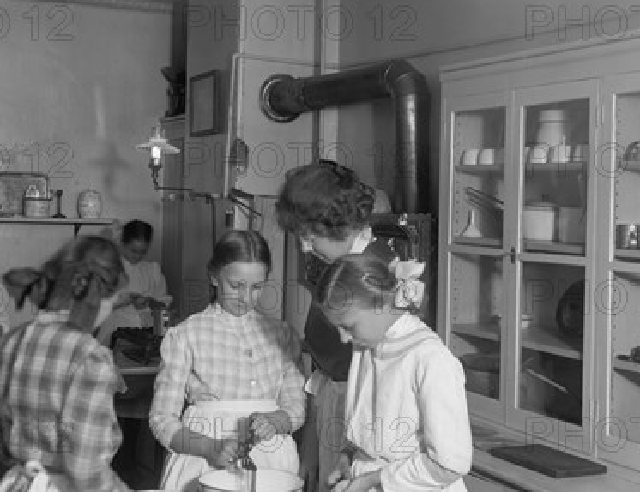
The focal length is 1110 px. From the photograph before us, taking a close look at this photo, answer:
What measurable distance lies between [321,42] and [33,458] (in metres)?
4.74

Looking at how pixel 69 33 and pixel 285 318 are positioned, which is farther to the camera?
pixel 69 33

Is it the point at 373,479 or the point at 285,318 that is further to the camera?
the point at 285,318

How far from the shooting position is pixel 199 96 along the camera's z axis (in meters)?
7.70

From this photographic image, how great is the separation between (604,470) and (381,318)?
4.74 feet

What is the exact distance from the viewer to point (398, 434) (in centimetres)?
307

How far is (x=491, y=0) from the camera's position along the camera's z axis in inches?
216

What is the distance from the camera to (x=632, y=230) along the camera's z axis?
396cm

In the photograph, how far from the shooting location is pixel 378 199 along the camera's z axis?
570cm

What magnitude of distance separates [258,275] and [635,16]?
2.07 metres

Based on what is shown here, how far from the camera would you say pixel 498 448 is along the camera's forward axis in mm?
4374

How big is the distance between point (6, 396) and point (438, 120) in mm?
3710

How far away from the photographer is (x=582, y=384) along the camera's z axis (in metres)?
4.17

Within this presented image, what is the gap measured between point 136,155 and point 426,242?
13.1ft

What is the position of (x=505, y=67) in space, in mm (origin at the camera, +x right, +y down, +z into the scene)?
(764, -736, 4589)

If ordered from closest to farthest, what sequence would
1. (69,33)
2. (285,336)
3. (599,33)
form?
(285,336), (599,33), (69,33)

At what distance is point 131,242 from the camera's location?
806 centimetres

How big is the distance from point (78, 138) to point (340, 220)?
18.1 ft

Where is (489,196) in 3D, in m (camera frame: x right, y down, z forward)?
(0.74, -0.22, 4.85)

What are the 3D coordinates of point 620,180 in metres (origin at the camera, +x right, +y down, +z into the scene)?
(1.09, -0.24, 4.03)

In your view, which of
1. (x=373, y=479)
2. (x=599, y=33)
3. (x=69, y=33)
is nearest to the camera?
(x=373, y=479)

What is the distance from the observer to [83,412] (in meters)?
2.58

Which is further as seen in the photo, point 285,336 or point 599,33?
point 599,33
